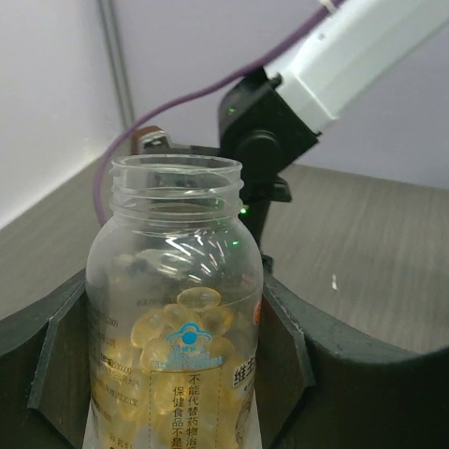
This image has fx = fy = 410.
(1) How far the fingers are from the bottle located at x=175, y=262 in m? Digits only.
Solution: 0.054
